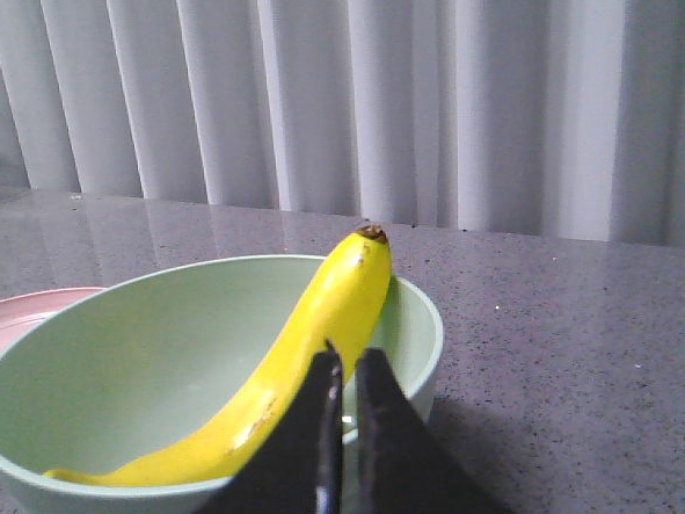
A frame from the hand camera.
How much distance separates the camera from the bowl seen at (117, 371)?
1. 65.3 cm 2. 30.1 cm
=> 2.
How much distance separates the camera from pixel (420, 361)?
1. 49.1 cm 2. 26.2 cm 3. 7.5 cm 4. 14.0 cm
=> 2.
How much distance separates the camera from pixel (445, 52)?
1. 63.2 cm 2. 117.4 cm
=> 1.
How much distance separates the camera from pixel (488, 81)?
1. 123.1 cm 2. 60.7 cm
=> 2.
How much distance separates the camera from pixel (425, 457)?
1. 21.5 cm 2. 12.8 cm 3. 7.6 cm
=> 3.
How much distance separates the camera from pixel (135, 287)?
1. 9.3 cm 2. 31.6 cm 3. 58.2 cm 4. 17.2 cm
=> 2.
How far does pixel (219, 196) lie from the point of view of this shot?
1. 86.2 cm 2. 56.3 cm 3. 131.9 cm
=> 1.
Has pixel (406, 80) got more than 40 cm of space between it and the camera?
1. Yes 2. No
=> 1.
